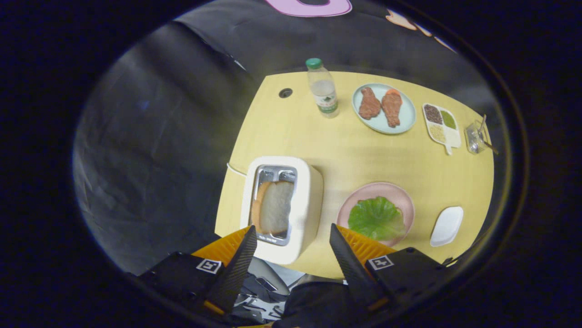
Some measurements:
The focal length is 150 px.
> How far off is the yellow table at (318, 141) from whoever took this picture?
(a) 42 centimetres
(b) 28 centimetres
a
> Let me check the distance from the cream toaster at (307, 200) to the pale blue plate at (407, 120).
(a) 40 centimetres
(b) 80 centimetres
a
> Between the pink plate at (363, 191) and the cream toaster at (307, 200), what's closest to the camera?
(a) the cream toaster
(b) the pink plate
a
